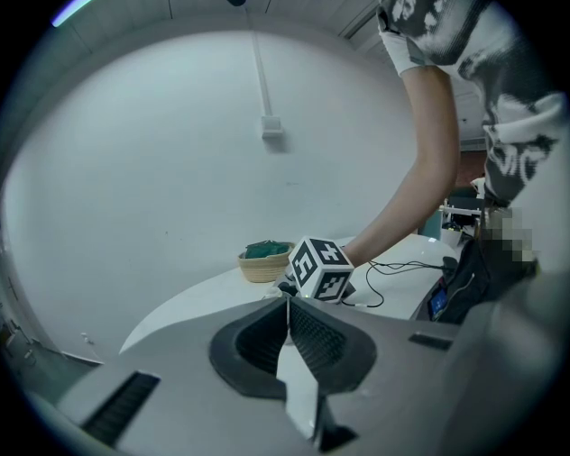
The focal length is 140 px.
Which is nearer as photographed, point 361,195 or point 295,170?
point 295,170

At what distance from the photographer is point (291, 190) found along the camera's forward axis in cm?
64.7

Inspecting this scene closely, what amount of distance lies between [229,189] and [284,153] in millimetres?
310

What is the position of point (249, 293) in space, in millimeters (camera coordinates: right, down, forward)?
(-114, 210, 405)

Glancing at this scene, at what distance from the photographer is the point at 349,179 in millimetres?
757

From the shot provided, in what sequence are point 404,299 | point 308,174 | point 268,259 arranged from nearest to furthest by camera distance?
point 404,299 < point 268,259 < point 308,174

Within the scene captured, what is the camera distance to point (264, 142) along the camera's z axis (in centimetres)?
56.7

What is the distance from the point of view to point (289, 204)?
0.65 m

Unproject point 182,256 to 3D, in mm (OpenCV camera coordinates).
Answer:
(-461, 128, 523)

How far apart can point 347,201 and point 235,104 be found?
2.599 feet

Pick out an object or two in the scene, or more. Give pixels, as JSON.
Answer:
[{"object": "black cable", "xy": [391, 267]}]

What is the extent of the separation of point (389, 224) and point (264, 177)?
0.52 m

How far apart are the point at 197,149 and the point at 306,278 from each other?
650 mm

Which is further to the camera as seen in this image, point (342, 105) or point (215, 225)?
point (342, 105)

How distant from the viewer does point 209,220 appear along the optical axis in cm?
54.4

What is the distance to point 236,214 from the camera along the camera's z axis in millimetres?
578

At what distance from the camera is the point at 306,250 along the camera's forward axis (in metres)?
0.20

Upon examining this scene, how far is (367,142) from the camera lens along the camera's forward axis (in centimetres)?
77.3
